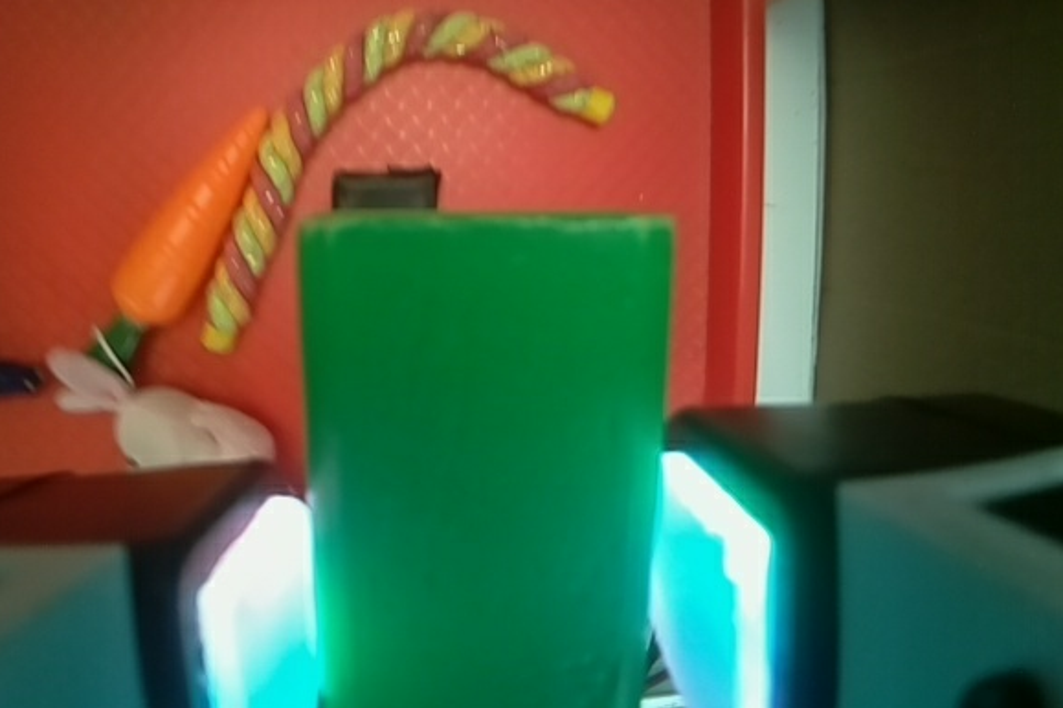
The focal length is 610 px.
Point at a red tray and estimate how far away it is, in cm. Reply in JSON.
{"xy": [738, 114], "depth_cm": 24.3}
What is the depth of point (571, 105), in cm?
24.0
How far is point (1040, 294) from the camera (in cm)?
18.2
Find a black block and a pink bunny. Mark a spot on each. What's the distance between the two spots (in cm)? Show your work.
Black block: at (384, 189), depth ≈ 22.4 cm
Pink bunny: at (180, 422), depth ≈ 22.8 cm
Offset across the image ≈ 11.8 cm
Depth offset = 22.8 - 22.4 = 0.4 cm
Distance = √(offset across the image² + depth offset²) = √(11.8² + 0.4²) = 11.8 cm
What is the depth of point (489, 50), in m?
0.231
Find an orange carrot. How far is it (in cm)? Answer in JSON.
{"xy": [188, 232], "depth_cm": 22.2}
